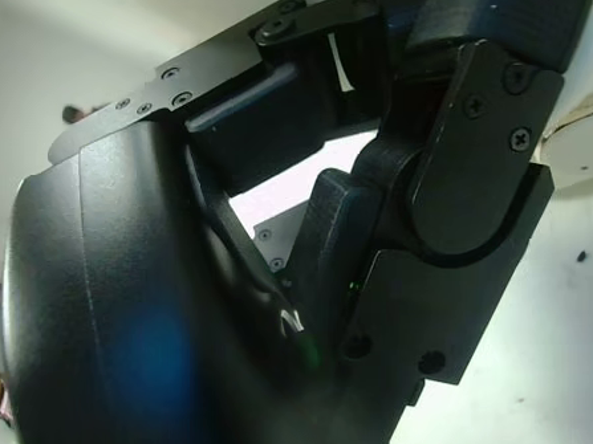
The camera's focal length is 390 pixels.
Q: camera to the point at (449, 412) distance pls
Report lengths in inches. Just the number.
A: 6
Q: camera to the point at (545, 265) distance pls
Report lengths in inches. Just the number.
A: 5
Q: camera to the point at (559, 422) distance pls
Report lengths in inches. Just the number.
A: 4
Q: camera to the point at (589, 349) distance pls
Report lengths in inches. Just the number.
A: 4
Q: camera to the point at (454, 402) distance pls
Report lengths in inches. Just the number.
A: 5
